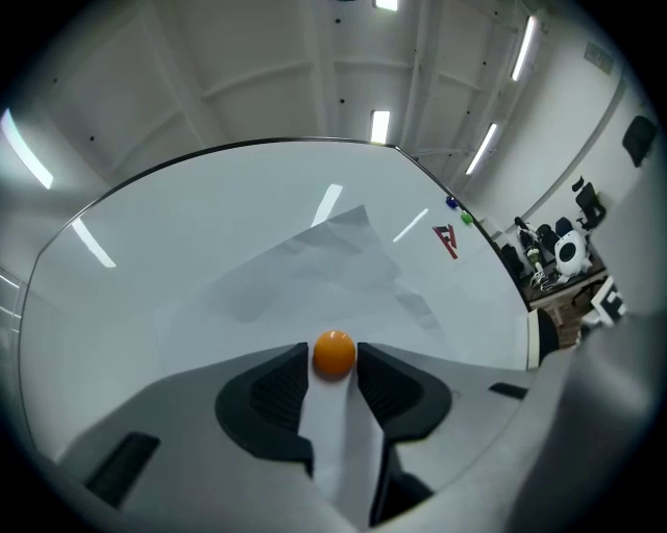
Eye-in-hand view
- depth reading for the orange magnet near (334, 353): 0.101m
- depth of the spot at pixel (227, 302): 0.110m
- the sheet near (314, 261) range from camera: 0.144m
- the spot at pixel (262, 171) range from camera: 0.204m
